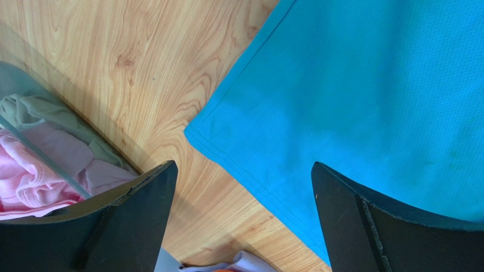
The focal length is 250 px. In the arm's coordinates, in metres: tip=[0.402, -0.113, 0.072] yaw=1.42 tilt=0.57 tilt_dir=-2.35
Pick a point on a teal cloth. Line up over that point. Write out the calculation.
Teal cloth: pixel (350, 91)
Where the gripper would land: (280, 127)
Offset right in the image ≈ 0.045 m
Offset up in the image ≈ 0.039 m
Image right, in the arm's axes = (cos(yaw), sin(yaw)) = (cos(1.42), sin(1.42)) = (0.150, 0.989)
Image up, in the arm's axes = (-sin(yaw), cos(yaw)) = (-0.989, 0.150)
Move = offset right · image right + offset up · image up = 0.045 · (0.150, 0.989) + 0.039 · (-0.989, 0.150) = (-0.032, 0.050) m
Goal = tip + move = (0.402, -0.113) + (-0.032, 0.050) = (0.370, -0.063) m
Distance to move = √((-0.032)² + 0.050²) = 0.059 m
Lined up to begin with (within 0.02 m)? 0.059 ≥ 0.02, so no
